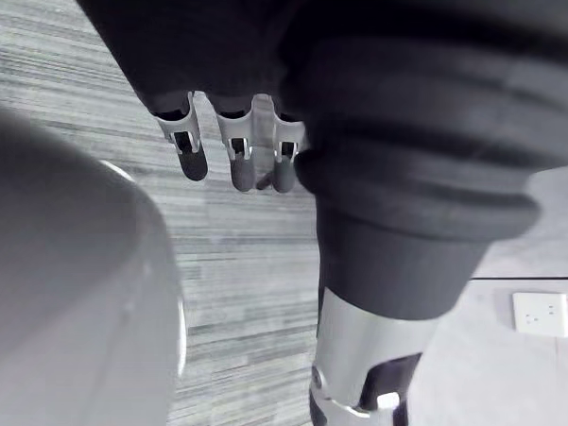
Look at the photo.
additional distance pixel column 299, row 315 beyond pixel column 146, row 321 (centimeters) ... 59
pixel column 190, row 106 distance from pixel column 327, row 338 (centimeters) ... 10
Euclidean distance pixel column 146, row 321 to pixel column 324, row 275 (centimeters) ... 13
pixel column 190, row 106 vs pixel column 290, row 107 nearer ... pixel column 290, row 107
